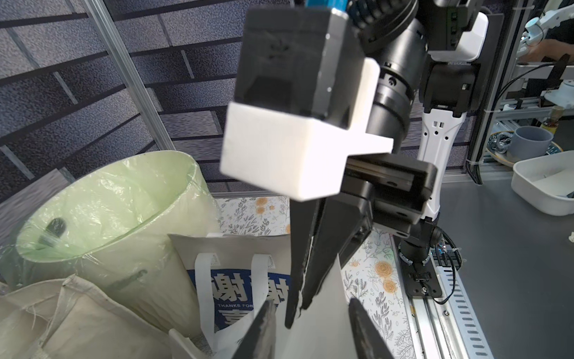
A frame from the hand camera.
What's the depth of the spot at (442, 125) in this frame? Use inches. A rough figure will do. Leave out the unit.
15
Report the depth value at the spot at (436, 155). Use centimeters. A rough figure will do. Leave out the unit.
41
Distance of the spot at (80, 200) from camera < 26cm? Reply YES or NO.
NO
